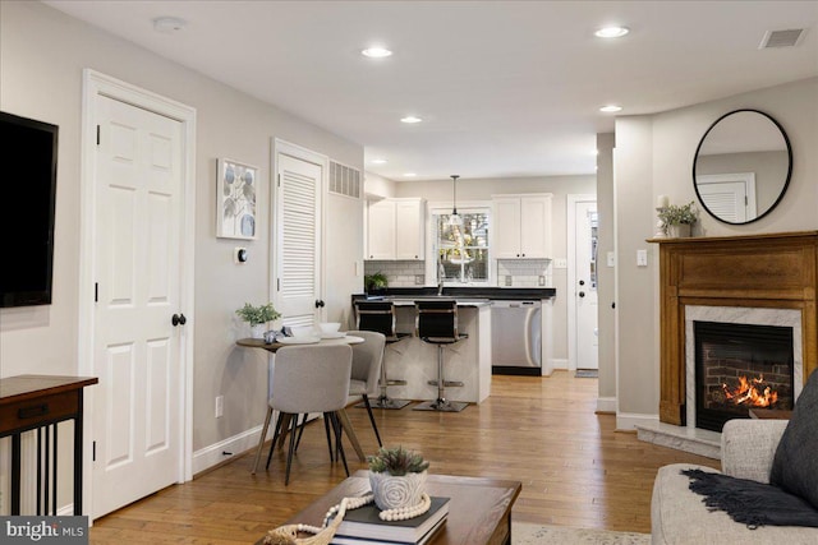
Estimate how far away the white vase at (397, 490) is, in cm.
203.7
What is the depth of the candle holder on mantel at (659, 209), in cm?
553.5
